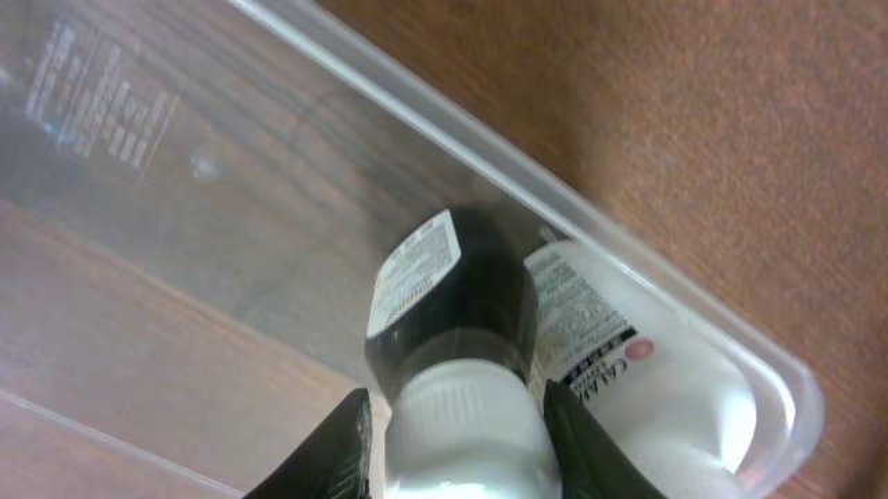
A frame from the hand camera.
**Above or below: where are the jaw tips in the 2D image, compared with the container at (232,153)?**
Below.

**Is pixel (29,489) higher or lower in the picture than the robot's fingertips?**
Lower.

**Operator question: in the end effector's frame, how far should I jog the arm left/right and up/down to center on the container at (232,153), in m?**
0.078 m to the left, 0.034 m up.

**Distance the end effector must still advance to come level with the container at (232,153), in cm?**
About 9.4 cm.

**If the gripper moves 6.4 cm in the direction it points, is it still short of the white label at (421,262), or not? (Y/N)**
N.

